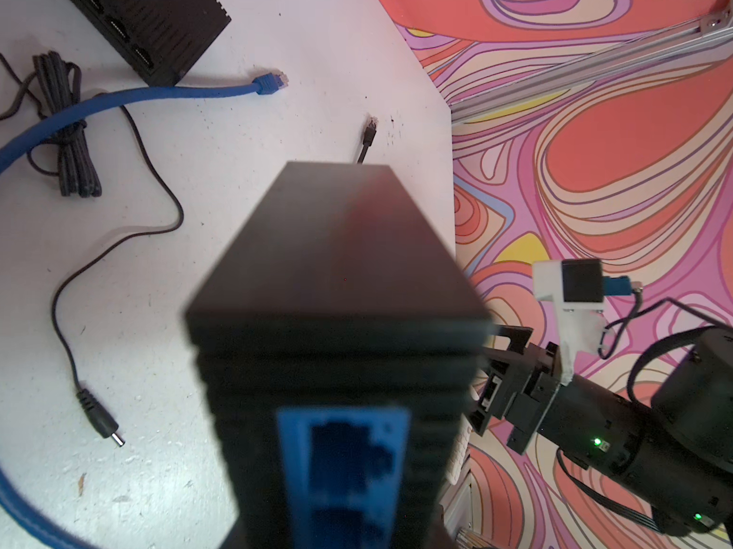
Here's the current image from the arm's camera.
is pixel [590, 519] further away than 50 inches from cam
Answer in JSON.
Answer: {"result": false}
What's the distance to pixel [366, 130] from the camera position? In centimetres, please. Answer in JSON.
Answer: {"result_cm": 39.8}
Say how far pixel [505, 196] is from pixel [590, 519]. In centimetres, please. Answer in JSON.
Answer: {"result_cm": 60.1}
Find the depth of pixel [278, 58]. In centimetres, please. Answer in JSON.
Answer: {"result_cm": 27.8}
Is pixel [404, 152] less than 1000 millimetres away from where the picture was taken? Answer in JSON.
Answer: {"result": true}
